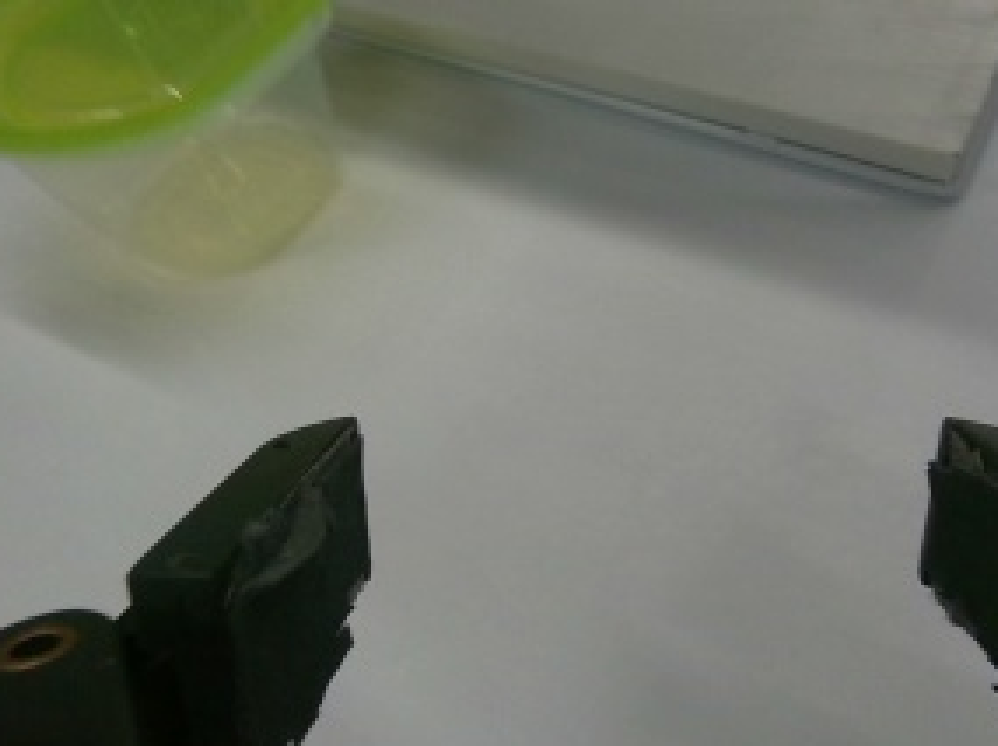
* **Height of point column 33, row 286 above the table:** 0.0 in
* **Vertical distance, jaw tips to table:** 2.4 in
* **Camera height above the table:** 6.4 in
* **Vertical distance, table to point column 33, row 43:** 2.3 in
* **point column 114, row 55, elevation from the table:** 2.3 in
